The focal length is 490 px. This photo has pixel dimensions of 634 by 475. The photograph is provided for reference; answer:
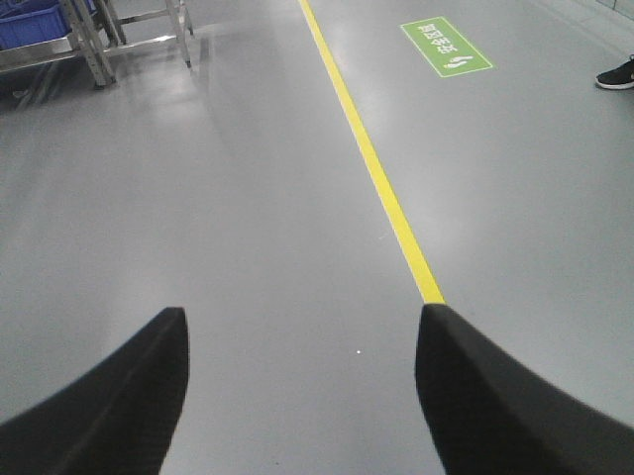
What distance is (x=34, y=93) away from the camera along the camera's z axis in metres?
2.979

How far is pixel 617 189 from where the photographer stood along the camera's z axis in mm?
1614

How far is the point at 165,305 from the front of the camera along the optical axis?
4.945 feet

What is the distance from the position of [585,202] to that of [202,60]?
7.398ft

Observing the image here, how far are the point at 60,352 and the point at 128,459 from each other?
1551 mm

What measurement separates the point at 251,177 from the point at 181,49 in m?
1.318

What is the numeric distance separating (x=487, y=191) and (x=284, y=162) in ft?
2.605

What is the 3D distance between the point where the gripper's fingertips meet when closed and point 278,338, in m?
1.270

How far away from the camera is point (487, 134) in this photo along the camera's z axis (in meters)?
1.959

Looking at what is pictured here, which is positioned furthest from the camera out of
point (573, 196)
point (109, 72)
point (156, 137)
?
point (109, 72)

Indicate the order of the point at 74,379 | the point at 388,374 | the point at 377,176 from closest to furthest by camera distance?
the point at 388,374 → the point at 74,379 → the point at 377,176

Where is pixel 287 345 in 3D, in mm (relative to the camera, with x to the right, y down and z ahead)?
(-48, 355, 1328)

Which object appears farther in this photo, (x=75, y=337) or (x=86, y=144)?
(x=86, y=144)

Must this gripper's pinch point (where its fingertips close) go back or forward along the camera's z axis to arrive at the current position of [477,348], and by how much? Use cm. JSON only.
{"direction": "back", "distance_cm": 2.5}

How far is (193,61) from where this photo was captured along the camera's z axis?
9.820ft

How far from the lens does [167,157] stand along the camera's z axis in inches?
86.08

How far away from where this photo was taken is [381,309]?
1.378m

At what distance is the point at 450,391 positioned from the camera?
100mm

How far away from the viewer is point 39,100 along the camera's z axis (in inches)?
113.73

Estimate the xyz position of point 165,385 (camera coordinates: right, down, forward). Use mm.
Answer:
(-28, 35, 101)

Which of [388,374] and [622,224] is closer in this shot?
[388,374]

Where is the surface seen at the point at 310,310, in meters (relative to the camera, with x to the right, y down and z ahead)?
(0.015, 0.274, 1.411)

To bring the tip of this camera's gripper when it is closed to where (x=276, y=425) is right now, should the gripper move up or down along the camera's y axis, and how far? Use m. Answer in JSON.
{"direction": "down", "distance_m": 0.467}

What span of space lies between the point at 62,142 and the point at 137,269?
3.808 feet

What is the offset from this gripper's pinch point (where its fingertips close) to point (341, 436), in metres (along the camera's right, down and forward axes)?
(0.081, 0.475, 1.000)

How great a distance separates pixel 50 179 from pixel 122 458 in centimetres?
239.7

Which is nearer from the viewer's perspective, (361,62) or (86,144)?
(86,144)
